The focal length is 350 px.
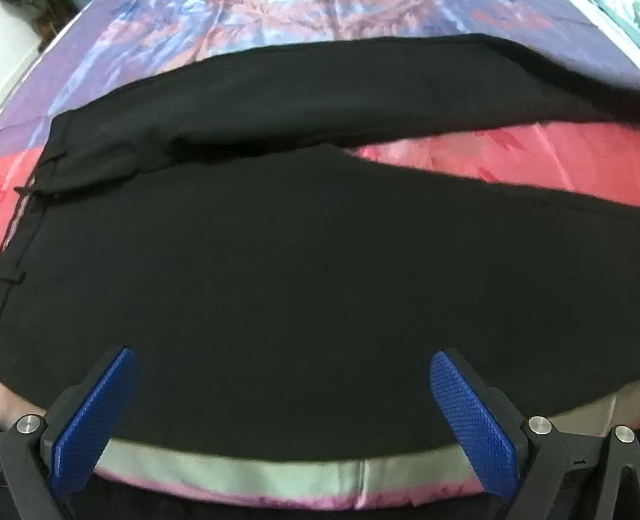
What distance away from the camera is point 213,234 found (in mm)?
235

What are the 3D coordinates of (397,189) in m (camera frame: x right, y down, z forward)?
(0.056, -0.050, 0.245)

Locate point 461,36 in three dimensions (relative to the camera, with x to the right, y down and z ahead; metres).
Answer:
(0.197, -0.291, 0.371)

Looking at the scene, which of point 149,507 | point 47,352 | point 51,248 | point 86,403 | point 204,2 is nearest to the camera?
point 86,403

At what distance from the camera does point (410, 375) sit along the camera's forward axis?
0.19m

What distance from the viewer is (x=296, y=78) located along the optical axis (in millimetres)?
308

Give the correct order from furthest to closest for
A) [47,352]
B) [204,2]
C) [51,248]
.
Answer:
[204,2] → [51,248] → [47,352]

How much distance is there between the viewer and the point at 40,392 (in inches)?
7.45

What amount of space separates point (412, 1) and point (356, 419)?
603mm

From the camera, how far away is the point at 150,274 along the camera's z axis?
0.735 feet

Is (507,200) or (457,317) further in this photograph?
(507,200)

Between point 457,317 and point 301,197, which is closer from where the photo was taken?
point 457,317

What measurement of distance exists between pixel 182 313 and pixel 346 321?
0.341 feet

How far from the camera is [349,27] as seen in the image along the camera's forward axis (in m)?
0.41

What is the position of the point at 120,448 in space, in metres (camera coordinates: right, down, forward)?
(-0.131, 0.130, 0.185)

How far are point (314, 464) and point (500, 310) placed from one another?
0.15 meters

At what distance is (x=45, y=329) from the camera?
20.8 centimetres

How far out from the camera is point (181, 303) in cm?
21.5

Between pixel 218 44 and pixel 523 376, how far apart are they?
0.50m

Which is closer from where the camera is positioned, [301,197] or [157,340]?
[157,340]

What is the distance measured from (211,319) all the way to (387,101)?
231 millimetres

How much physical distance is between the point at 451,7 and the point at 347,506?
672 millimetres

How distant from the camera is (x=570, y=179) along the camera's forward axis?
0.28 m
